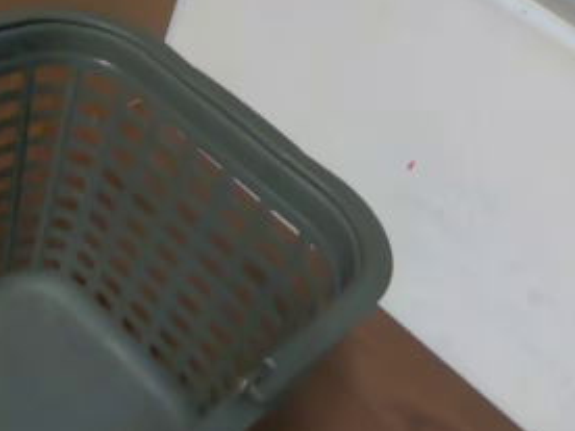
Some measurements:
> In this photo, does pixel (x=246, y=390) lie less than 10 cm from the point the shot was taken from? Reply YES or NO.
NO
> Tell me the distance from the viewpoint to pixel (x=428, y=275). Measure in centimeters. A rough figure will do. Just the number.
74
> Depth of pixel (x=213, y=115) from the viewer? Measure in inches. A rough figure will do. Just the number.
17
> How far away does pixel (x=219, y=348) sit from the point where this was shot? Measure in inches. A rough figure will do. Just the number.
20
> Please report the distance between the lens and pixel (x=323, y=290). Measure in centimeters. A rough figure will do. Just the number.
40
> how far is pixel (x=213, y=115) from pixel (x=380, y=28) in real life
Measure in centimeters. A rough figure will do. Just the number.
30
